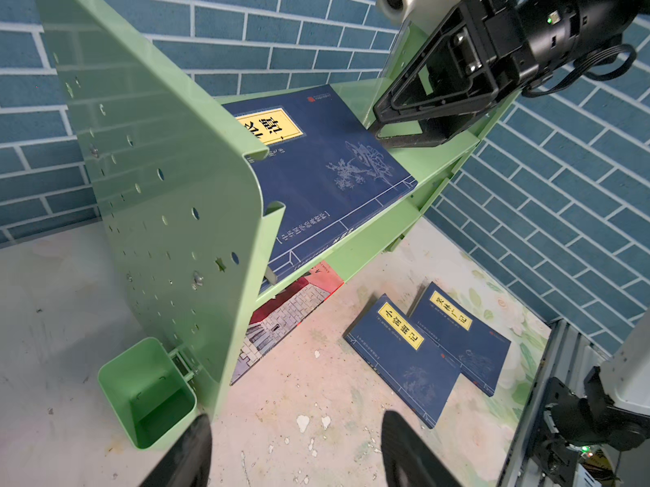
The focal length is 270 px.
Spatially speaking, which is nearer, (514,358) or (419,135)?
(419,135)

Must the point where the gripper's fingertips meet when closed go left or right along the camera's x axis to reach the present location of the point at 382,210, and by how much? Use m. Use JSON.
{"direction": "right", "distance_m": 0.053}

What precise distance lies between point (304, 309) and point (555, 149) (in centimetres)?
66.7

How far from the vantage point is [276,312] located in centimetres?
31.2

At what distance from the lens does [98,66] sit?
0.436 ft

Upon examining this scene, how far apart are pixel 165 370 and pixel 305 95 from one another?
336 millimetres

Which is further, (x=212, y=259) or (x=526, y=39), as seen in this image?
(x=526, y=39)

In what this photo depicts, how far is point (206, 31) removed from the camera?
1.394 ft

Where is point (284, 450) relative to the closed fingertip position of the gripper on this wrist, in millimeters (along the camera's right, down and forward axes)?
(-42, 198, 250)

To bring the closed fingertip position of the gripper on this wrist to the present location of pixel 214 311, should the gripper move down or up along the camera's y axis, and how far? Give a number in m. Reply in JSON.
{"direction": "up", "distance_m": 0.019}

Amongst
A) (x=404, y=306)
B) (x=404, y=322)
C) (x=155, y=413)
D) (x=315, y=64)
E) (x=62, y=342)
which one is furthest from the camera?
(x=315, y=64)

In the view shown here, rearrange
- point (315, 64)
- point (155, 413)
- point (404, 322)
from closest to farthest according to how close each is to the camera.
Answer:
point (155, 413) → point (404, 322) → point (315, 64)

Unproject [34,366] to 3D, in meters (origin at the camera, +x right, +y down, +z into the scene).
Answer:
(-0.364, 0.143, 0.293)

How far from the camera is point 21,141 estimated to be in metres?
0.335

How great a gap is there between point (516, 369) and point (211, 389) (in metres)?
0.612

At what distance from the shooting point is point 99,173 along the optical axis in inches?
8.04

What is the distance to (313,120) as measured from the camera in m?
0.241

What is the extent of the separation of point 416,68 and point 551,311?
31.23 inches

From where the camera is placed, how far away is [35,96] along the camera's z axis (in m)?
0.322

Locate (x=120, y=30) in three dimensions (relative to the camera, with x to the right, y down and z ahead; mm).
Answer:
(-88, -85, 115)

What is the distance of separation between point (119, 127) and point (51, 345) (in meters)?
0.349

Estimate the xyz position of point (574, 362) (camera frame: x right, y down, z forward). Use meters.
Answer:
(0.549, 0.249, 0.655)

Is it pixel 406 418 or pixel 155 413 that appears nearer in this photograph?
pixel 155 413

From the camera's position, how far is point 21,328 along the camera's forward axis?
0.312m

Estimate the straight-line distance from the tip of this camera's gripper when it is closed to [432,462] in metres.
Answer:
0.043

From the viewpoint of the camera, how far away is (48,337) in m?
0.318

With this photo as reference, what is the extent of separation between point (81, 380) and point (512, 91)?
0.509 meters
